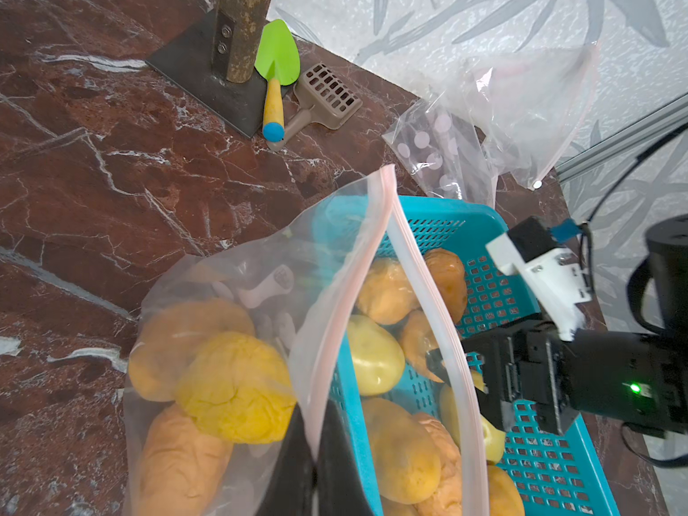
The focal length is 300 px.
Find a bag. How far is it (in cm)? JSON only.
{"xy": [524, 96], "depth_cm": 56.0}
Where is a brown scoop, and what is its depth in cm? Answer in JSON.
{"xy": [331, 103], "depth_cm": 42.9}
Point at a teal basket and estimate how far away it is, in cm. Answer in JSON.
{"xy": [551, 464], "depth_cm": 31.2}
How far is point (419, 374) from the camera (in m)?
0.335
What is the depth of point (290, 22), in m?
0.497
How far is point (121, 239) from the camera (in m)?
0.276
